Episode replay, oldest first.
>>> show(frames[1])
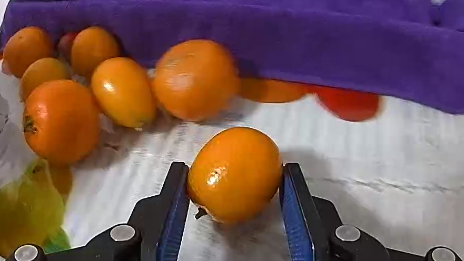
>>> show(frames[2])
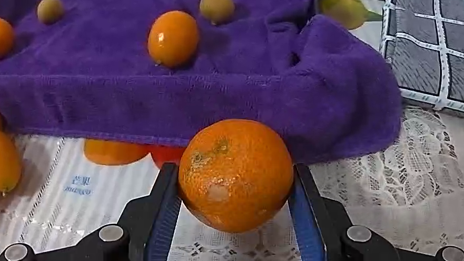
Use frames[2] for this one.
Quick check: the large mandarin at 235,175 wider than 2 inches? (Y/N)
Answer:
N.
